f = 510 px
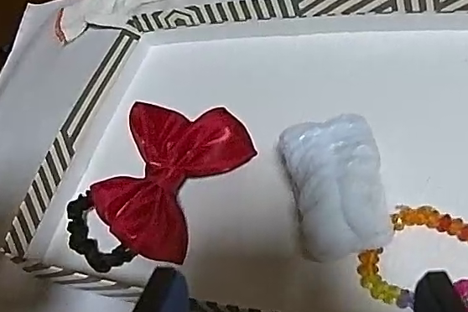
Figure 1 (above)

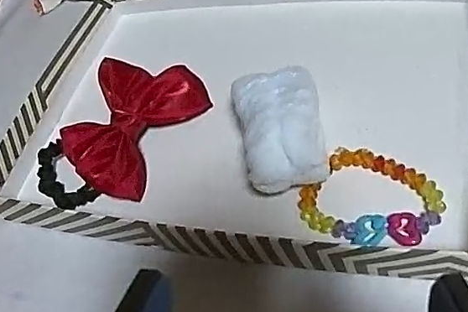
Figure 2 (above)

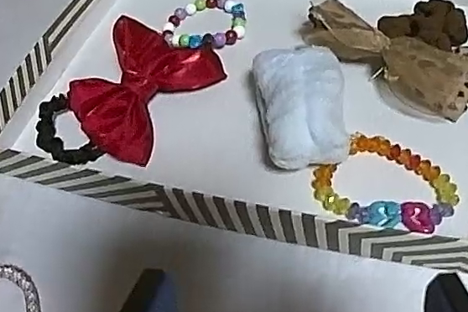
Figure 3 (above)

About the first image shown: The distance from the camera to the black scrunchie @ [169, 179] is 0.31 meters.
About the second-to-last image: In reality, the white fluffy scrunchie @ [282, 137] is 0.04 meters wide.
